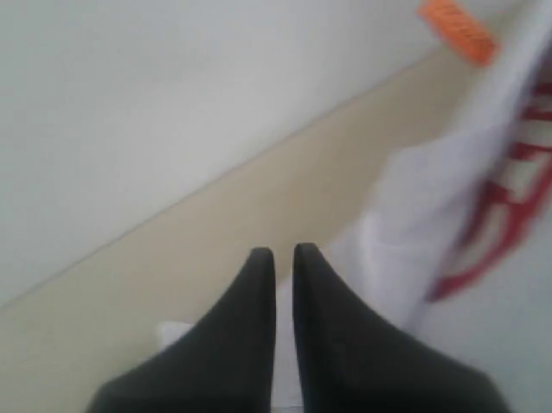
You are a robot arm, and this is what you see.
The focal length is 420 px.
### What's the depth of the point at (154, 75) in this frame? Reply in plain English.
The point at (154, 75) appears at a camera distance of 31.7 cm.

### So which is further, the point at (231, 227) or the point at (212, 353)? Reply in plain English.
Of the point at (231, 227) and the point at (212, 353), the one with the larger depth is the point at (231, 227).

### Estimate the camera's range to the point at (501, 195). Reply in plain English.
From where the picture was taken, the point at (501, 195) is about 26.7 cm away.

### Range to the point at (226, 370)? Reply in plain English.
The z-distance from the camera to the point at (226, 370) is 6.2 cm.

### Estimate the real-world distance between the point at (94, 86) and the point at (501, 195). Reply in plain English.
Straight-line distance, the point at (94, 86) to the point at (501, 195): 29.4 cm.

